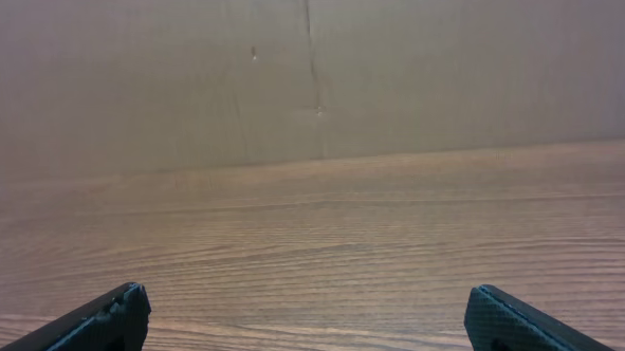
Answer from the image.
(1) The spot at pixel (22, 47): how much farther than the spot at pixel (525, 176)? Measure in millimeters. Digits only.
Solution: 153
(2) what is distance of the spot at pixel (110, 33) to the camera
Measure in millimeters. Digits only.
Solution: 613
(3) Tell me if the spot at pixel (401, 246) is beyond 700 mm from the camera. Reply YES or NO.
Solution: NO.
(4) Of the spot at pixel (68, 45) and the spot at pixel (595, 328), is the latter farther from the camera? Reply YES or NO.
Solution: NO.
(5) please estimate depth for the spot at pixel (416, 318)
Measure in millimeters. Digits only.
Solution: 304
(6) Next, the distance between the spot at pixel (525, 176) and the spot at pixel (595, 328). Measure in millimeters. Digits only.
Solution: 266
